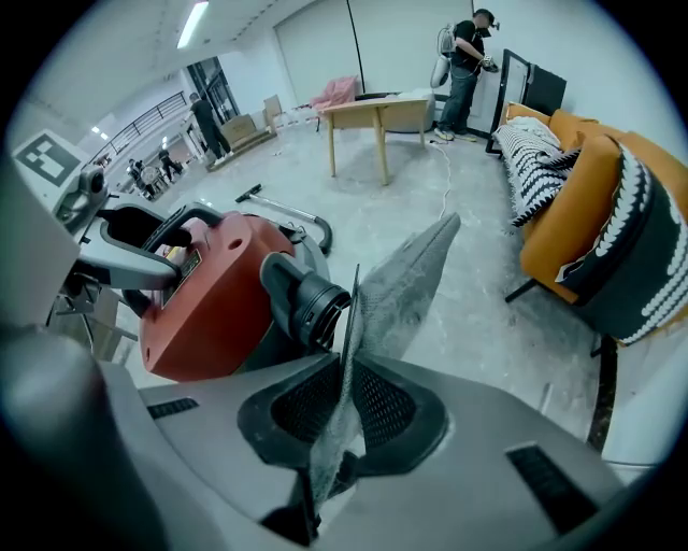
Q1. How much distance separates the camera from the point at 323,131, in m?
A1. 2.229 meters or so.

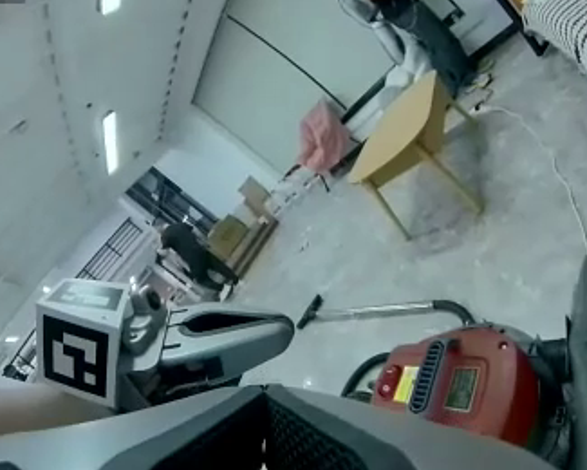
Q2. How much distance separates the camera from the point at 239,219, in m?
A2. 5.956 meters or so.

